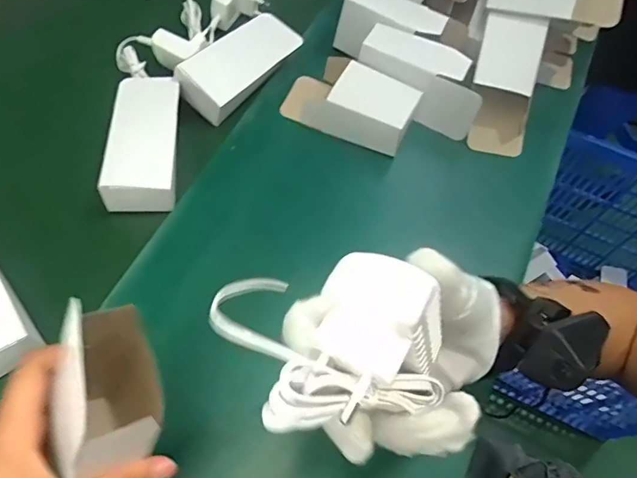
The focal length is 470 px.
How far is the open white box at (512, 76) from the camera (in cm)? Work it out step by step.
Edges: (519, 15), (488, 154)
Real size: about 15.4 cm
Apparent size = sqrt((519 - 488)^2 + (154 - 15)^2) = 142 px
Distance = focal length * real size / apparent size = 470 * 15.4 / 142 = 51.0 cm
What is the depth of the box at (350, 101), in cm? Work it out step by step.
Edges: (297, 79), (407, 126)
Real size: about 13.4 cm
Apparent size = sqrt((407 - 297)^2 + (126 - 79)^2) = 120 px
Distance = focal length * real size / apparent size = 470 * 13.4 / 120 = 52.5 cm
